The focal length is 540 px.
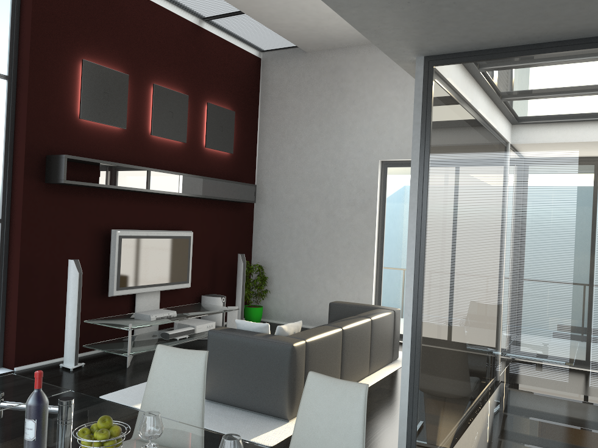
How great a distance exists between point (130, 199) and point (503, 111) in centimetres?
510

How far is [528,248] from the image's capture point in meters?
2.93

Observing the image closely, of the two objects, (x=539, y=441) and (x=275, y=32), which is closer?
(x=539, y=441)

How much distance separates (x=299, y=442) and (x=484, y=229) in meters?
1.54

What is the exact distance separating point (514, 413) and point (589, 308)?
697 mm

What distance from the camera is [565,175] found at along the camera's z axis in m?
2.85

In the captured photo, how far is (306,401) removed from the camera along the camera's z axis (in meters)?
2.50

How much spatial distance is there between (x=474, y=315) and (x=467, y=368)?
0.31 m

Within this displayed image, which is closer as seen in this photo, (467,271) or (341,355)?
(467,271)

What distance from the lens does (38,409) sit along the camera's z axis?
1.97 m

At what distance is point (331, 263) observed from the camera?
8.56m

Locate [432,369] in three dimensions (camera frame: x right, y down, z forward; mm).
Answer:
(784, 857, 3173)

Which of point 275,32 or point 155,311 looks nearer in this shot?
point 155,311

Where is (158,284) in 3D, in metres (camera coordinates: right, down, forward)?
(-1.85, 0.80, 7.11)

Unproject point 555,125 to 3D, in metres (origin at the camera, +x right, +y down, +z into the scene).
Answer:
(1.37, -0.53, 2.88)

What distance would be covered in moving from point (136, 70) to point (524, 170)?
17.8 ft

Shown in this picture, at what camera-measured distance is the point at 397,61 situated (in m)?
3.37

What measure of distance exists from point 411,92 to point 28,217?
5.39 metres

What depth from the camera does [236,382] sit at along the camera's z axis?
4727 millimetres

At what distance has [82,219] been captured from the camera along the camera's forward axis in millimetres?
6281

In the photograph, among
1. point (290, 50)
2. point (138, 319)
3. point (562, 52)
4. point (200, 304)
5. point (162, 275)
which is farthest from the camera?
point (290, 50)

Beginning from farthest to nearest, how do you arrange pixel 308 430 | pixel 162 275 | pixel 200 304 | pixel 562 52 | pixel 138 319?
1. pixel 200 304
2. pixel 162 275
3. pixel 138 319
4. pixel 562 52
5. pixel 308 430

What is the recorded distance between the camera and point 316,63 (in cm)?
879
